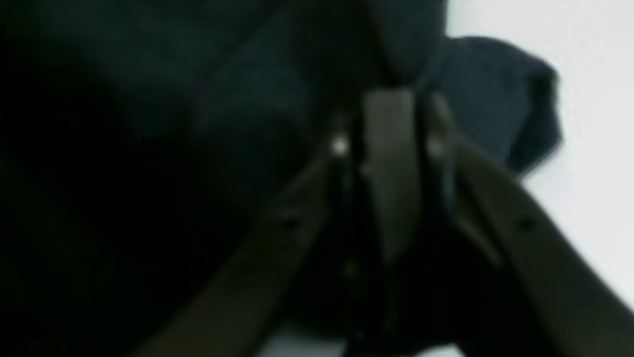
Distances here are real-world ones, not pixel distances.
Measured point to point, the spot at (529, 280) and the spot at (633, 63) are 19 centimeters apart.
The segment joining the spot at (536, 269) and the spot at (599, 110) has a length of 16 centimeters.
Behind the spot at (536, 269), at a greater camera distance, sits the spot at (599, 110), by 14 centimeters.
